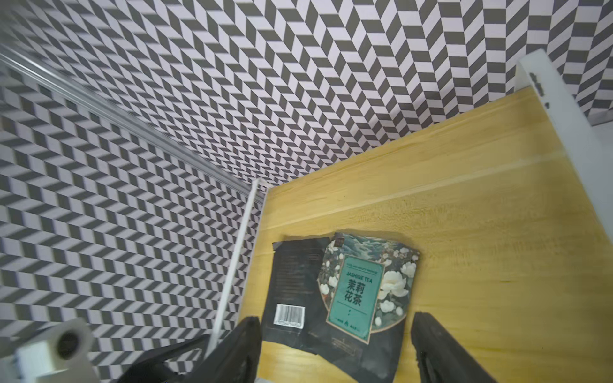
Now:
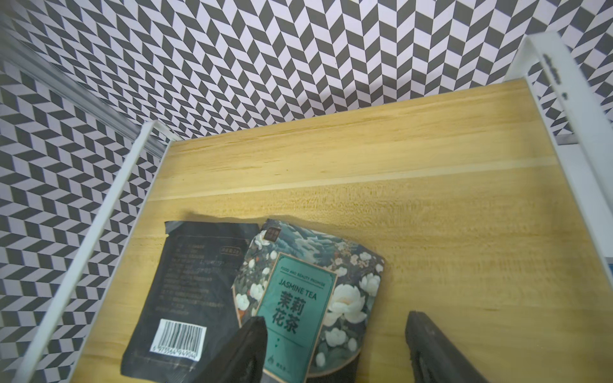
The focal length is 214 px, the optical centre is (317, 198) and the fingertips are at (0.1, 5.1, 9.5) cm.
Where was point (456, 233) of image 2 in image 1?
[475, 225]
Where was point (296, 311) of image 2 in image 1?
[359, 291]
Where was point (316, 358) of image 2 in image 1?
[375, 320]
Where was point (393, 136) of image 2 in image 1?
[421, 157]
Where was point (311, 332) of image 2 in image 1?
[370, 304]
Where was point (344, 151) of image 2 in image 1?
[383, 175]
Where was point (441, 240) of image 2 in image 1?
[463, 232]
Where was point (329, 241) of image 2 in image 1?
[378, 243]
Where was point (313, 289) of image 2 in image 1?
[369, 276]
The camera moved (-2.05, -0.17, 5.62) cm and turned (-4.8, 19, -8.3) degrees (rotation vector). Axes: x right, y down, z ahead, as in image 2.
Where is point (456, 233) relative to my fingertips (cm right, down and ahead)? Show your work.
Match in image 1: (475, 225)
Lens distortion: small
With the camera's turn undone = (475, 225) rotated by (4.8, -19, 8.3) degrees = (380, 218)
Disparity in x = 380 - 456 = -76 px
Pixels from centre = 380 - 317 = 63 px
Depth = (focal length * move right - pixels from centre * move ahead) / disparity = (214 * (-2.05) - 63 * 5.62) / (-76) = (-438.7 - 354.06) / (-76) = -792.76 / (-76) = 10.4 cm
Right of the camera = (x - centre x) * depth / focal length = (456 - 317) * 10.4 / 214 = 6.8 cm
Down from the camera = (y - centre y) * depth / focal length = (233 - 198) * 10.4 / 214 = 1.7 cm
Offset = (right, down, depth) - fingertips = (6.8, 1.7, 10.4) - (0.1, 5.1, 9.5) = (6.7, -3.4, 0.9) cm
Between the fingers? no
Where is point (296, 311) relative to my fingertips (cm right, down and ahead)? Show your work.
Match in image 1: (359, 291)
Lens distortion: small
With the camera's turn undone = (359, 291) rotated by (4.8, -19, 8.3) degrees = (275, 270)
Disparity in y = 270 - 311 = -41 px
Pixels from centre = 270 - 198 = 72 px
Depth = (focal length * move down - pixels from centre * move ahead) / disparity = (214 * (-0.17) - 72 * 5.62) / (-41) = (-36.38 - 404.64) / (-41) = -441.02 / (-41) = 10.8 cm
Right of the camera ≈ -1.1 cm
Down from the camera ≈ 5.3 cm
Offset = (right, down, depth) - fingertips = (-1.1, 5.3, 10.8) - (0.1, 5.1, 9.5) = (-1.2, 0.2, 1.3) cm
Between the fingers? maybe
